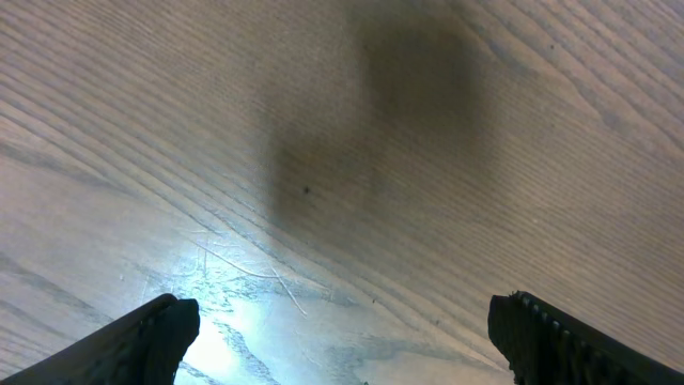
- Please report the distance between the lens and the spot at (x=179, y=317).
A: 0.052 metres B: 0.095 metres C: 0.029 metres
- B
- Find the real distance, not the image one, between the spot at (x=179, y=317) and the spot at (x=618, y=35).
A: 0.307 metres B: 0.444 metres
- A
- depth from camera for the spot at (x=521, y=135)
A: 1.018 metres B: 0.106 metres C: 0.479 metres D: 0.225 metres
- D
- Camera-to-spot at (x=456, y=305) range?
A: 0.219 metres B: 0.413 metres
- A
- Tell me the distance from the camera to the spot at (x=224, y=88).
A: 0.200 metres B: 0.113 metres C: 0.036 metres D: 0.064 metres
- A
